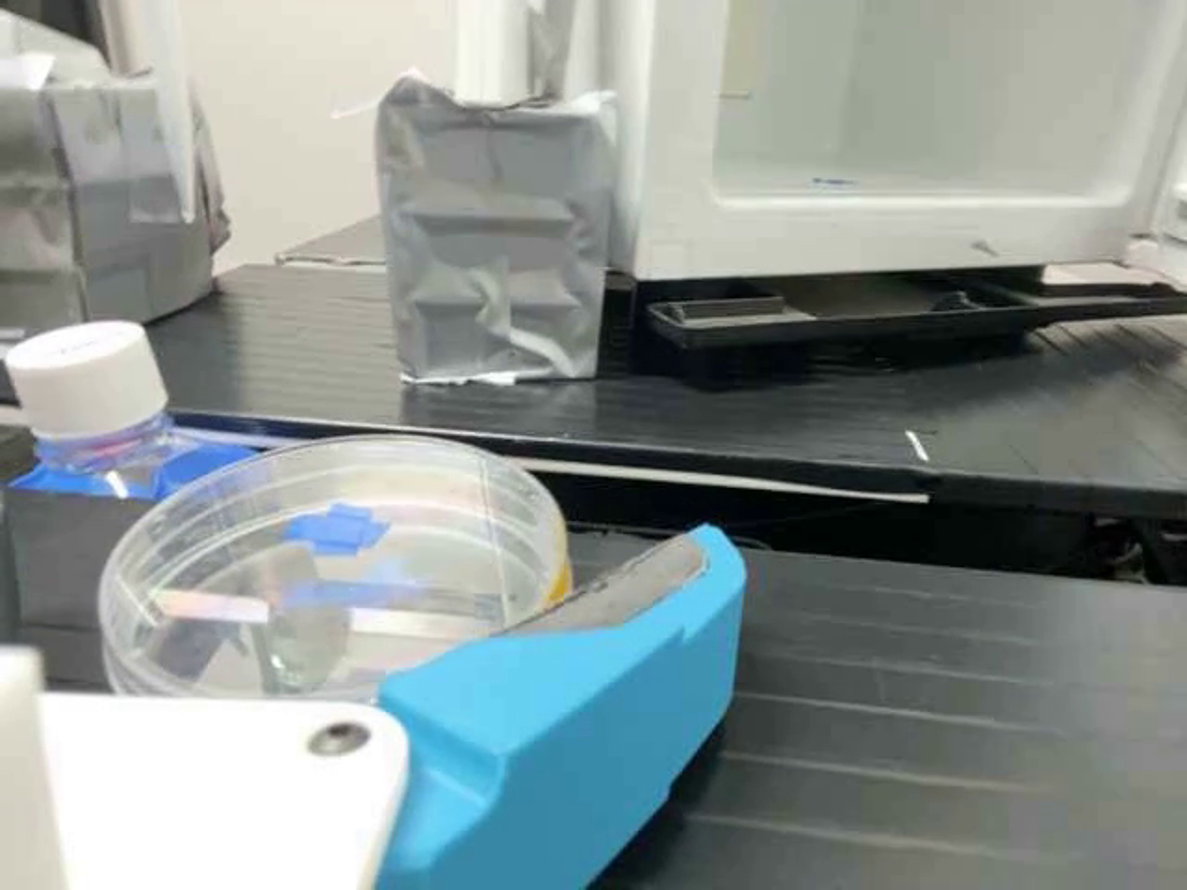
the block real width (centimeters) ... 9.3
